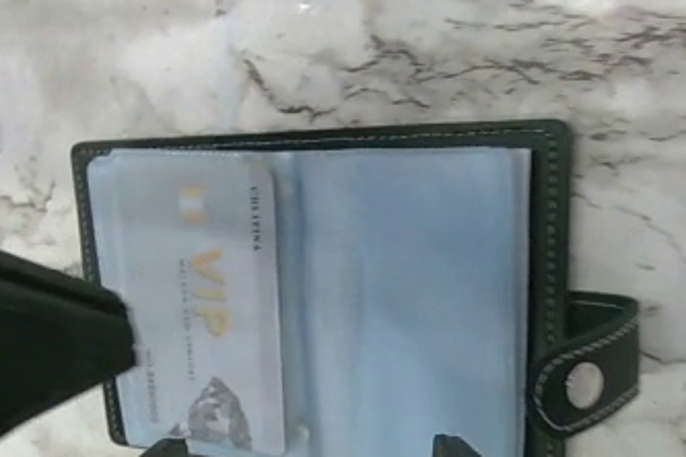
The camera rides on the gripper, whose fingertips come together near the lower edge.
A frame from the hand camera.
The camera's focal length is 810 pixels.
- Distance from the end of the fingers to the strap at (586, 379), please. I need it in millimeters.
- 63 millimeters
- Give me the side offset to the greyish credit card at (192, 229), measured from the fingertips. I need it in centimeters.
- 3.7 centimeters to the left
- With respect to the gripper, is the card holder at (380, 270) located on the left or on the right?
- right
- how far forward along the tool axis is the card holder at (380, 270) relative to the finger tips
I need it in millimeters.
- 71 millimeters
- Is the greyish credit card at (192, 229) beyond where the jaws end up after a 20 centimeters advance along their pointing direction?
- no
